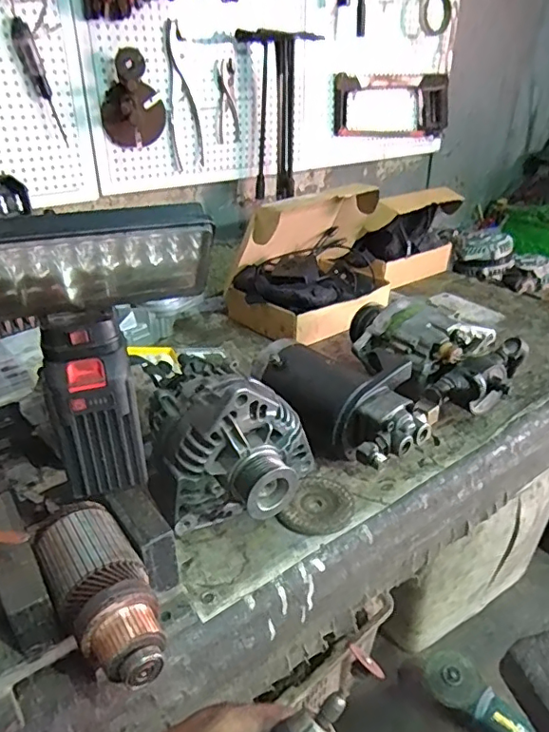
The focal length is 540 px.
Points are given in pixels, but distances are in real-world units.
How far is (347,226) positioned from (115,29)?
583 mm

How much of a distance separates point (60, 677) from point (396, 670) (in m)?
0.82

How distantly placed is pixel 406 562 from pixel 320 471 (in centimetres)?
15.7

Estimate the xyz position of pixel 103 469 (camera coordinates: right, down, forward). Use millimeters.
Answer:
(-163, 98, 513)

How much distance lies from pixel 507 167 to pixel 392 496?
1585mm

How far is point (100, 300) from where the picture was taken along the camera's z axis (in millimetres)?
458

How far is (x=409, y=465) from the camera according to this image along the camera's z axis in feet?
2.37

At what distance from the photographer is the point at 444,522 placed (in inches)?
28.49

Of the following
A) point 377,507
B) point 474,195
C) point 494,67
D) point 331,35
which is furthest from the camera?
point 474,195

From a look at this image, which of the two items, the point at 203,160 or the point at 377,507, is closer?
the point at 377,507

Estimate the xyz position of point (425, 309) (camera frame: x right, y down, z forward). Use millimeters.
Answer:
(227, -85, 817)

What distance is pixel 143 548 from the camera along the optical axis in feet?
1.56

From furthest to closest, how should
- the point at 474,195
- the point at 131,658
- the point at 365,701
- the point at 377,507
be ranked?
the point at 474,195 → the point at 365,701 → the point at 377,507 → the point at 131,658

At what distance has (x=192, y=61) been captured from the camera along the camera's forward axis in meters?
1.01

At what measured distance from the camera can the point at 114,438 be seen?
0.50m

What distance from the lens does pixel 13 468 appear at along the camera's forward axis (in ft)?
2.32

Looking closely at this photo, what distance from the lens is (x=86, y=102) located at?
3.064 ft

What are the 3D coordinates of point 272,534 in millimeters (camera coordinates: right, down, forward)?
(-3, 190, 610)

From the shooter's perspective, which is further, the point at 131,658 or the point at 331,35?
the point at 331,35

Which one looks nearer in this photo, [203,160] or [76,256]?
[76,256]

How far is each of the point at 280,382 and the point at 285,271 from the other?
1.268 feet

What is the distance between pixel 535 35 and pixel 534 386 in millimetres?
1337

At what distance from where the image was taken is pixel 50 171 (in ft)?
3.08
